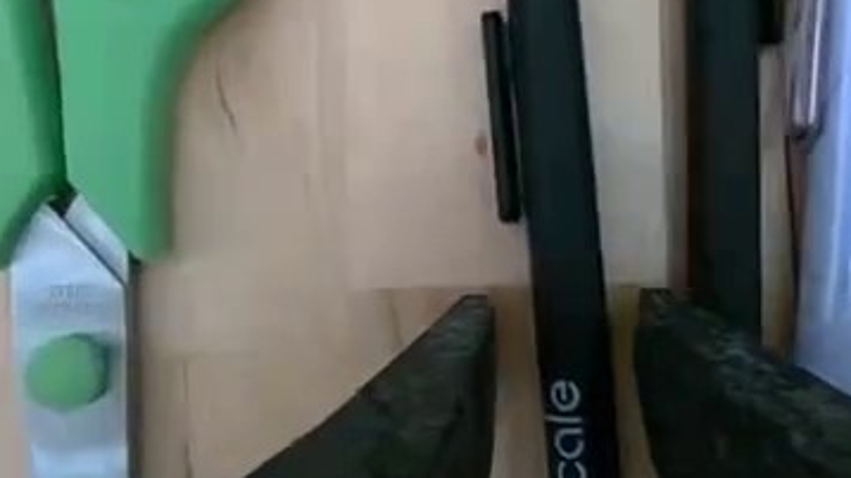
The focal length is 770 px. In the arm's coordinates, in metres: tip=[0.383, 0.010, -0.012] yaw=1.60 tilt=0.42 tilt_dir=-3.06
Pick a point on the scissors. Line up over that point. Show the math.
Scissors: at (51, 60)
Where the gripper would land: (564, 316)
Error right in the picture: about -0.068 m
Error up in the picture: about 0.034 m
Picture right, in the arm's axes = (cos(yaw), sin(yaw)) = (cos(1.60), sin(1.60)) = (-0.029, 1.000)
Picture up, in the arm's axes = (-sin(yaw), cos(yaw)) = (-1.000, -0.029)
Move = error right * picture right + error up * picture up = -0.068 * (-0.029, 1.000) + 0.034 * (-1.000, -0.029) = (-0.032, -0.069) m
Target = tip + move = (0.383, 0.010) + (-0.032, -0.069) = (0.351, -0.059) m
Length of the move = sqrt((-0.032)^2 + (-0.069)^2) = 0.076 m
Lined up to begin with (within 0.02 m)? 0.076 >= 0.02, so no
